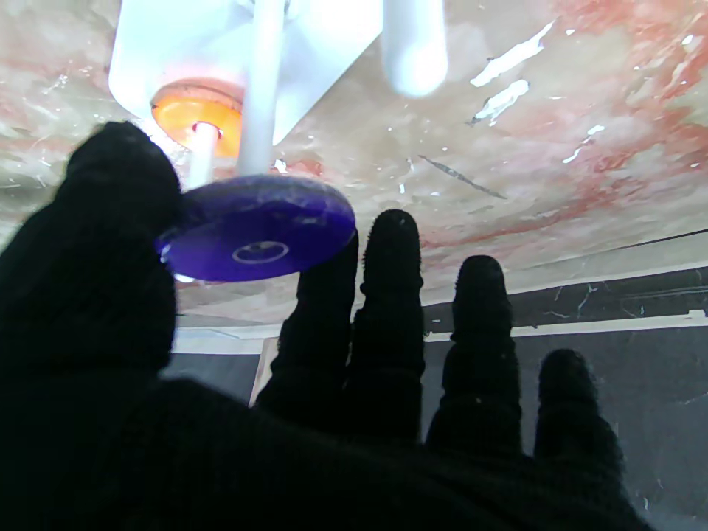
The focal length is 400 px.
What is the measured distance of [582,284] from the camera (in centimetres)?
49.3

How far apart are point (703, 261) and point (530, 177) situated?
10.16 inches

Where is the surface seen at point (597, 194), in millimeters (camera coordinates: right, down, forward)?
(203, -59, 332)

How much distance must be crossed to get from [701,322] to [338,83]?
41.5 cm

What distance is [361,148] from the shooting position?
0.264 m

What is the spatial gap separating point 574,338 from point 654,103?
309 millimetres

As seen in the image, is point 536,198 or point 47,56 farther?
point 536,198

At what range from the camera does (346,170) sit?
0.948 feet

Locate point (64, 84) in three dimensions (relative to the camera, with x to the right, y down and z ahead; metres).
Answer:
(-0.145, -0.091, 0.201)

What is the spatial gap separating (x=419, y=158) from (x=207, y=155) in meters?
0.141

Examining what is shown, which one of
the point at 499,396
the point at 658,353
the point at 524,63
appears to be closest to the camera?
the point at 499,396

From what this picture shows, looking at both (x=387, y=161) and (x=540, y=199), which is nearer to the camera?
(x=387, y=161)

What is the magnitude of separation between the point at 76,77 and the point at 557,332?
1.660ft

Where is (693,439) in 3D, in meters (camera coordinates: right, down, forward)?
(0.299, 0.153, 0.348)

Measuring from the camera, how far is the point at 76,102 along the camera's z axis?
214 mm

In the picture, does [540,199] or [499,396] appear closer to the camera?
[499,396]

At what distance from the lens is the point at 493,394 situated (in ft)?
0.410

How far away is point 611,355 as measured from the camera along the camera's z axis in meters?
0.425

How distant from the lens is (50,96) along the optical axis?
0.687 feet

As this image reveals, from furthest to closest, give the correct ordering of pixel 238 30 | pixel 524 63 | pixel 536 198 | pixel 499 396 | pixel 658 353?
pixel 658 353 > pixel 536 198 > pixel 524 63 > pixel 238 30 > pixel 499 396

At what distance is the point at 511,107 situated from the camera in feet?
0.744

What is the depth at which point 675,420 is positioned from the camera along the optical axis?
363 mm

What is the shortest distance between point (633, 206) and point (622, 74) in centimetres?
19.5
